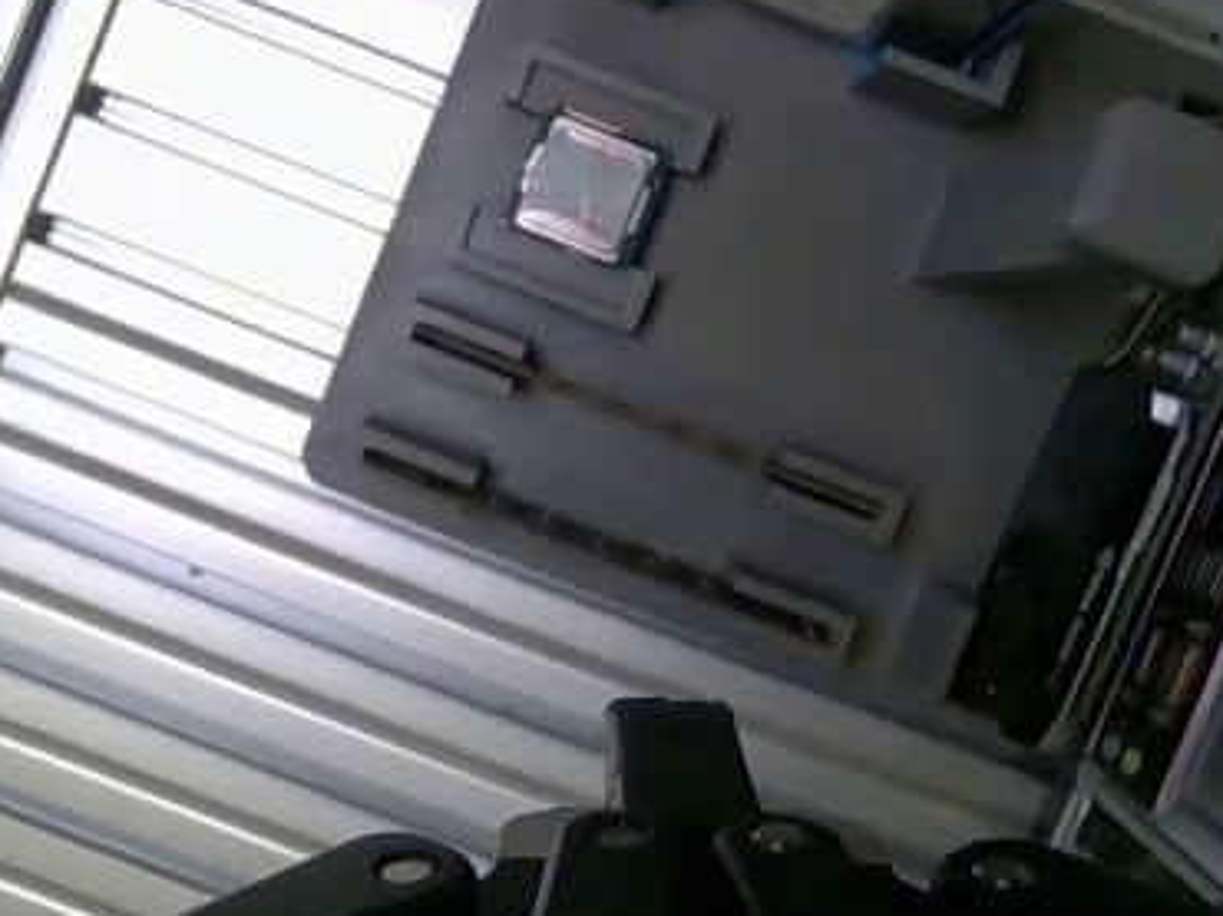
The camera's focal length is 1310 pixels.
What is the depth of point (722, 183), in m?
0.369
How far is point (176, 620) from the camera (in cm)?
37.7
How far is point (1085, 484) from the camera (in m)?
0.314
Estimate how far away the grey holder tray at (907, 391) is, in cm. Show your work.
Actual span ≈ 16.9 cm
Edges: (625, 609), (855, 56)
Apparent span = sqrt((855 - 625)^2 + (609 - 56)^2) = 599 px
Distance from the camera = focal length * actual span / apparent span = 1310 * 16.9 / 599 = 37.0 cm
